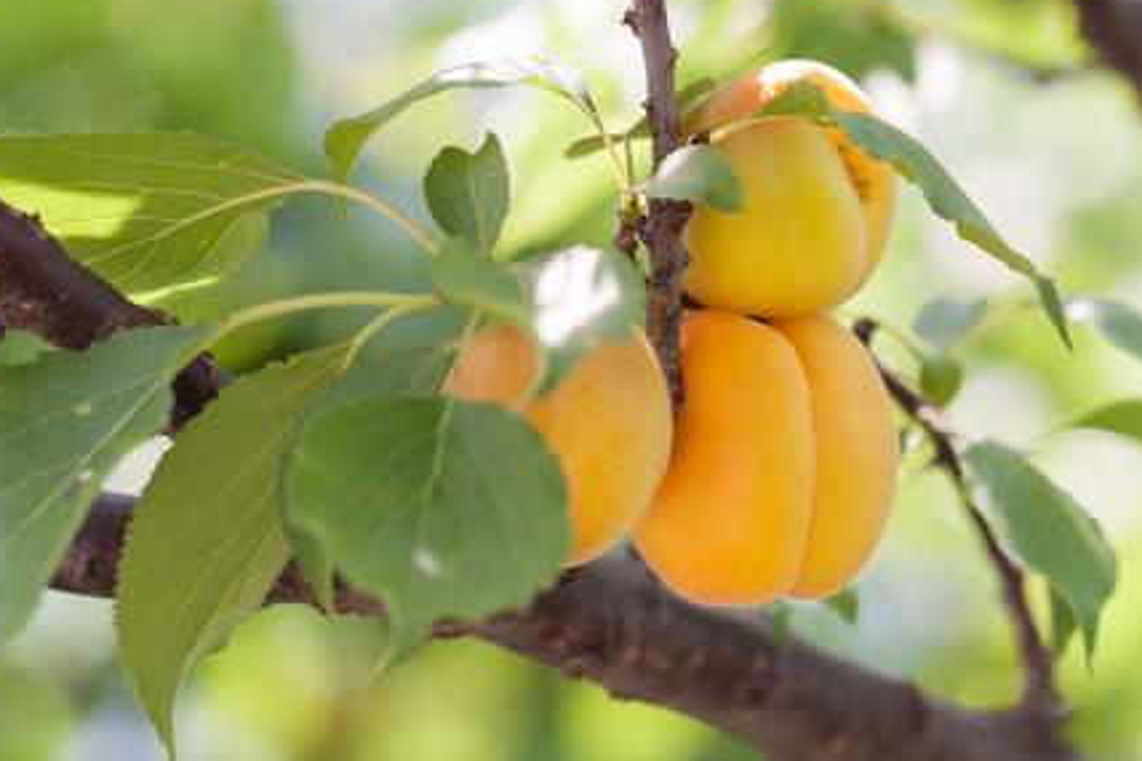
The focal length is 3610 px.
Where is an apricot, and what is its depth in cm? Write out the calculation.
Position in the image: (772, 463)
Edge pixels: (737, 604), (807, 316)
Apparent size = √((807 − 737)² + (604 − 316)²) = 296 px
True size ≈ 4.8 cm
Depth = focal length × true size / apparent size = 3610 × 4.8 / 296 = 58.5 cm
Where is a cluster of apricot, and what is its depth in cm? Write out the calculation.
Position in the image: (743, 377)
Edge pixels: (673, 586), (828, 68)
Apparent size = √((828 − 673)² + (586 − 68)²) = 541 px
True size ≈ 8.7 cm
Depth = focal length × true size / apparent size = 3610 × 8.7 / 541 = 58.1 cm
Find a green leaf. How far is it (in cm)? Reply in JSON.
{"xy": [121, 212], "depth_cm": 60.5}
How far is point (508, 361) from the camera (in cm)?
54.5
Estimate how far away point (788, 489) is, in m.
0.57
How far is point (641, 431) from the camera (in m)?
0.54
